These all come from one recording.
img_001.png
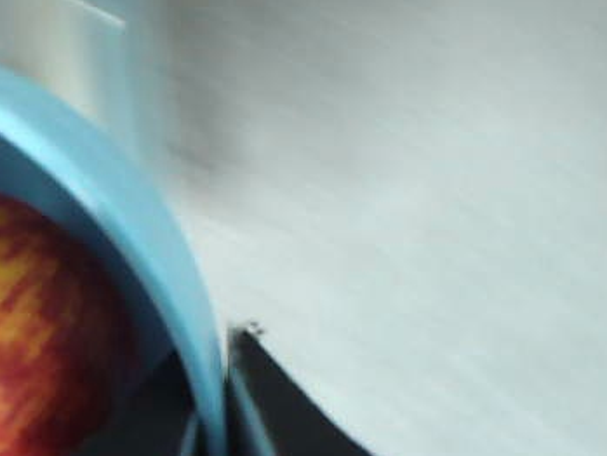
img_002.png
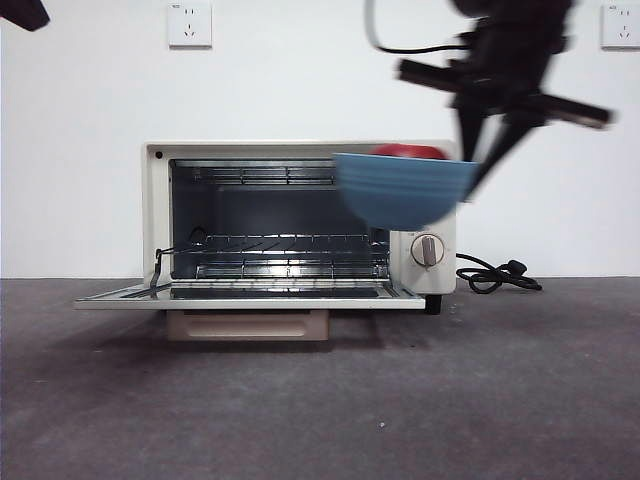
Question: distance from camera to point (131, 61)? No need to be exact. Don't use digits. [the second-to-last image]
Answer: Twenty-five centimetres

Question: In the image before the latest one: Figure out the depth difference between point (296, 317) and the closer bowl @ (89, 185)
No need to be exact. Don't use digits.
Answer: Seventeen centimetres

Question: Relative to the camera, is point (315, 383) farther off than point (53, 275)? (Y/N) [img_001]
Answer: Y

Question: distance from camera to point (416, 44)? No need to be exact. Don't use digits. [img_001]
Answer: Twenty-four centimetres

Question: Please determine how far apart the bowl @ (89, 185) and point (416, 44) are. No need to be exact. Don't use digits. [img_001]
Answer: Sixteen centimetres

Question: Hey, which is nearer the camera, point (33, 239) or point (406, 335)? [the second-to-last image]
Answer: Point (33, 239)

